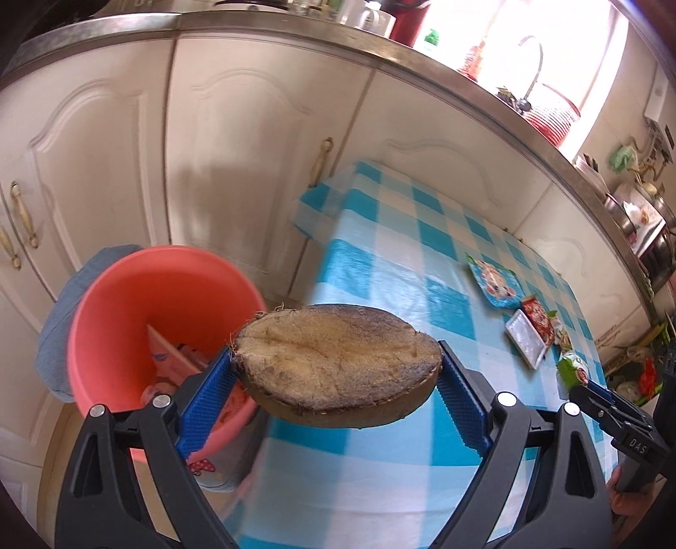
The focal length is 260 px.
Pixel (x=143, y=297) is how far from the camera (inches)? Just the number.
10.2
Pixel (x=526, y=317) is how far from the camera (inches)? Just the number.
9.8
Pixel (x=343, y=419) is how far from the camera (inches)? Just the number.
3.1
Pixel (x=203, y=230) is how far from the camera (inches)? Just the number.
25.2
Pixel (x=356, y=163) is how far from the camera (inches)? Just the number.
16.9
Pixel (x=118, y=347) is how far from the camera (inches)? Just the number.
9.0
